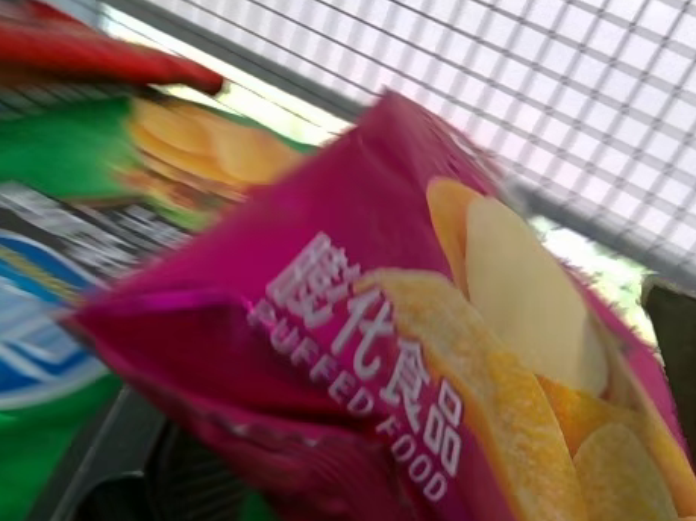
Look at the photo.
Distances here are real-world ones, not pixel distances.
Question: What distance is there between the spot at pixel x=437, y=206 and the spot at pixel x=282, y=386?
Answer: 3.3 cm

Question: Depth estimate for the spot at pixel x=282, y=386, please.
Answer: 5.8 cm

Question: How far into the scene is the spot at pixel x=358, y=12, counting from the camera?
Answer: 71.1 cm

Question: distance between the spot at pixel x=510, y=276 and the spot at pixel x=194, y=486?
Answer: 4.9 cm

Question: Check whether the spot at pixel x=360, y=323 lies at a greater depth than the spot at pixel x=510, y=276.
Answer: no

